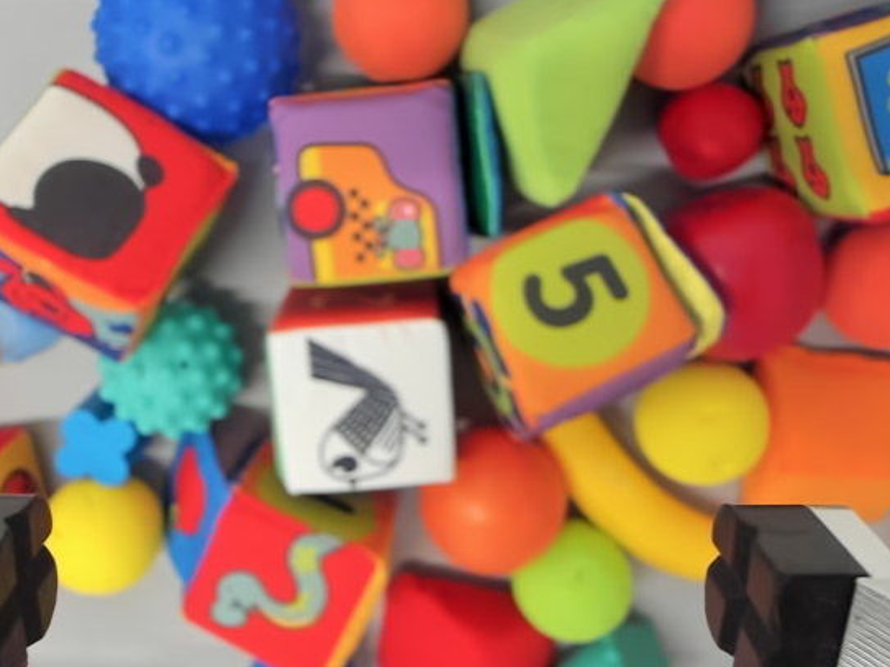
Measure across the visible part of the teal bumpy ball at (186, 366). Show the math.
Real span ≈ 6.5 cm
Endpoints: (125, 419), (231, 329)
Span in pixels = √((231 - 125)² + (419 - 329)²) = 139 px
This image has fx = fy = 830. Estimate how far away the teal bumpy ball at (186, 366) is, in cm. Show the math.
Depth = focal length · real span / span in pixels = 830 · 6.5 / 139 = 38.8 cm
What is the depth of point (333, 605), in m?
0.392
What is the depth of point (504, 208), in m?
0.405
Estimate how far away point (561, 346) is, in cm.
34.2
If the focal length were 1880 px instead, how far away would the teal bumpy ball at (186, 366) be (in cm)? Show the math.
Depth = focal length · real span / span in pixels = 1880 · 6.5 / 139 = 87.9 cm
